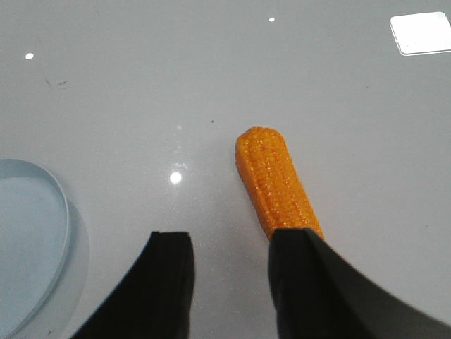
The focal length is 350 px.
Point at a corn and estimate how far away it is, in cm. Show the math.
Position in the image: (266, 171)
Endpoints: (251, 198), (298, 178)
Span in the image = √((298 − 251)² + (198 − 178)²) = 51 px
Physical span ≈ 4.2 cm
Depth = focal length × physical span ÷ span in the image = 350 × 4.2 ÷ 51 = 28.8 cm
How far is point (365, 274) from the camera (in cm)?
26.9
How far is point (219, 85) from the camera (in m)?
0.391
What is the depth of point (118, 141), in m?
0.367
